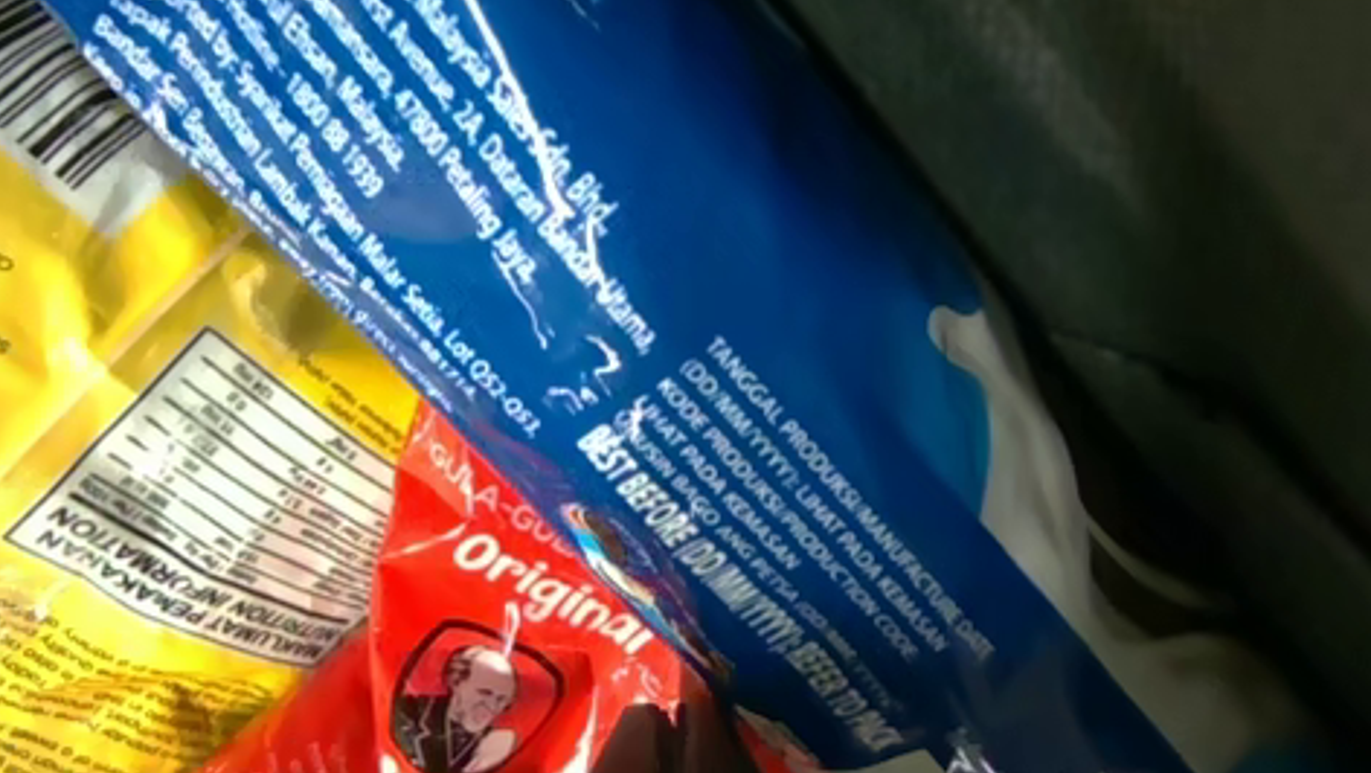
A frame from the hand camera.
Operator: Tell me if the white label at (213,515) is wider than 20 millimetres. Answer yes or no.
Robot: Yes
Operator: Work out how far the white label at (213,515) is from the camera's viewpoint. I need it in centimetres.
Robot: 10.4
